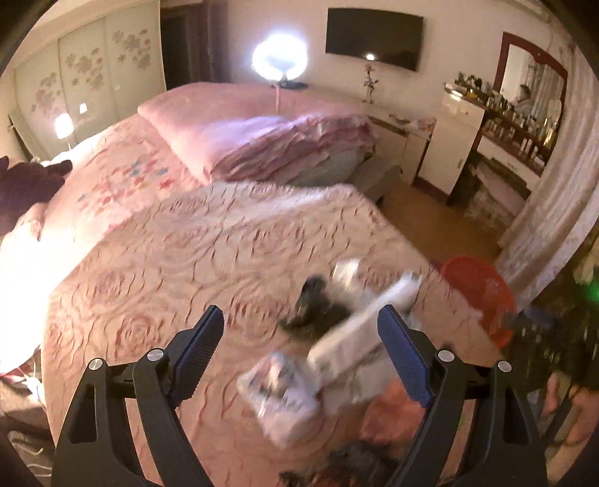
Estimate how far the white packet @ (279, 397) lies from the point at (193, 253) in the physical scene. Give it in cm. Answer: 21.9 cm.
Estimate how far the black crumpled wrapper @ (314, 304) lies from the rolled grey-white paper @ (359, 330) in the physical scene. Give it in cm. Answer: 4.9 cm.
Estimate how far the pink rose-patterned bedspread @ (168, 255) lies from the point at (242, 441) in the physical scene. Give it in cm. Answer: 25.2 cm.
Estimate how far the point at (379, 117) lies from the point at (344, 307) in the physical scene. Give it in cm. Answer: 170.4 cm.
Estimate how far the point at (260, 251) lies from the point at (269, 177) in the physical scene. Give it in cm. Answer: 44.6 cm.
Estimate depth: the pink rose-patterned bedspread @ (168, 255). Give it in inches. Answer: 11.3 in.
